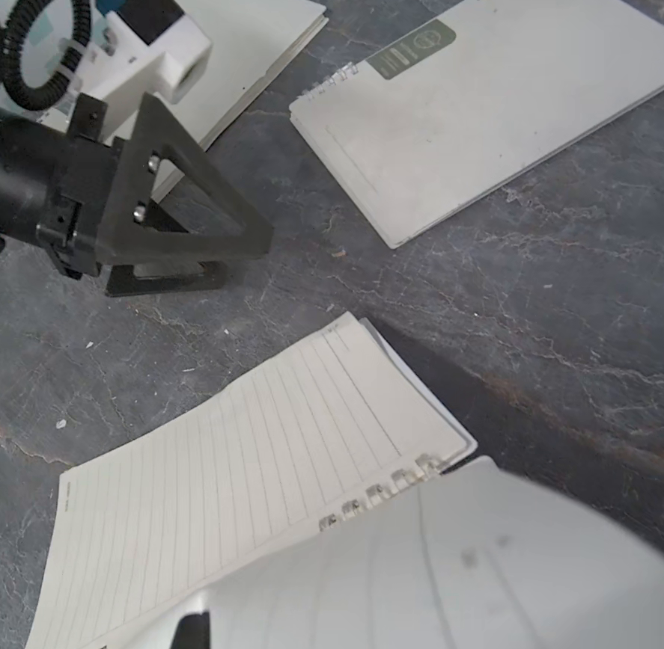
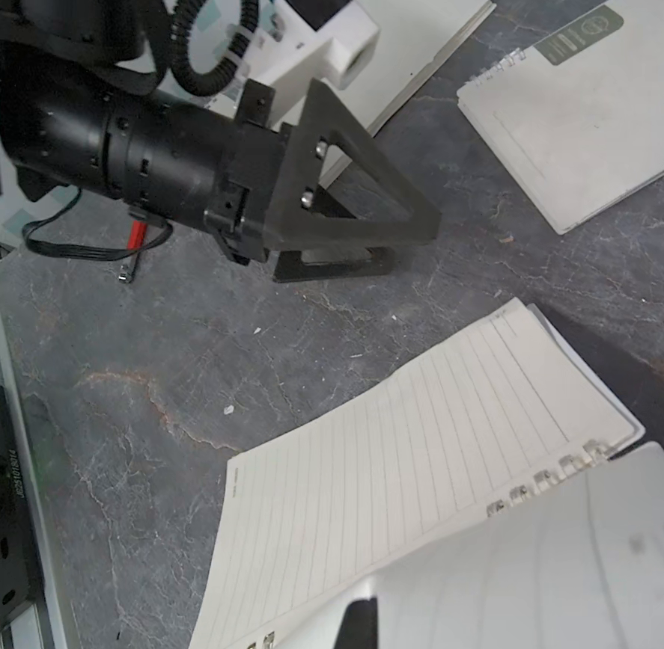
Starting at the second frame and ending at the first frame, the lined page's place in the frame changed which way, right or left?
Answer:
Left.
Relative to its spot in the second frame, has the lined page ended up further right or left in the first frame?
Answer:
Left.
